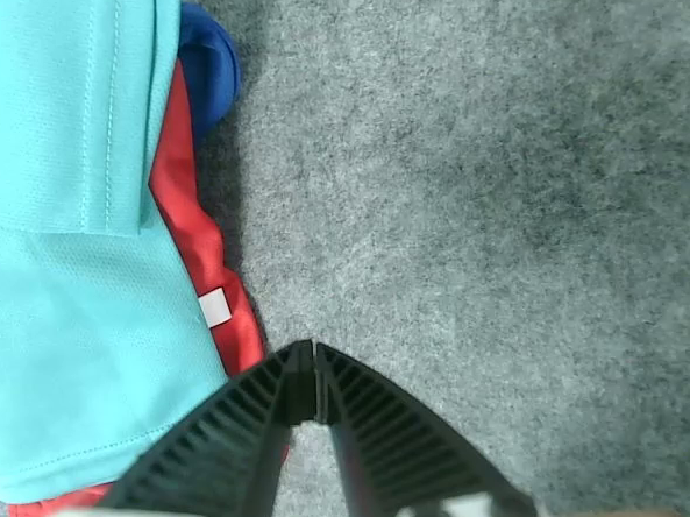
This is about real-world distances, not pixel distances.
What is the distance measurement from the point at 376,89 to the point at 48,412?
0.583 feet

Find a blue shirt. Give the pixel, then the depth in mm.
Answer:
(207,59), 188 mm

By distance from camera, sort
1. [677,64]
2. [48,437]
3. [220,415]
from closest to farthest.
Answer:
[220,415] < [677,64] < [48,437]

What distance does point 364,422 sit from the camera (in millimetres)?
99

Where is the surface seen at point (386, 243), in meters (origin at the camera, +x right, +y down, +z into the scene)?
(0.017, -0.006, 0.207)

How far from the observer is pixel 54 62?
6.12 inches

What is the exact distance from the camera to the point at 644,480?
0.621 feet

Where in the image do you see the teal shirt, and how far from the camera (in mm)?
[68, 334], 189 mm

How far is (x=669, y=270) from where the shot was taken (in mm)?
184

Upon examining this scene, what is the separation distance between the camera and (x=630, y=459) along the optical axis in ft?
0.624

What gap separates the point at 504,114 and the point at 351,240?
0.074 meters

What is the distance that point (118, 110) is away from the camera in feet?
0.528

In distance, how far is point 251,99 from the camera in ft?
0.711

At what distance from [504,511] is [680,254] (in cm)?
14.8

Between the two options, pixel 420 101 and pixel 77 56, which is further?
pixel 420 101

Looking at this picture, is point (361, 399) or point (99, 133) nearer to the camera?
point (361, 399)

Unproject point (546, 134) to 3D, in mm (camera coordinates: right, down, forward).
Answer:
(73, -45, 191)

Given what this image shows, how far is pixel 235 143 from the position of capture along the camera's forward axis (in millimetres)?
219

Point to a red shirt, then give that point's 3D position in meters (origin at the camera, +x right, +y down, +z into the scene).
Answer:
(207, 276), at (-0.053, 0.007, 0.204)

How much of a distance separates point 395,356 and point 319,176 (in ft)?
0.257
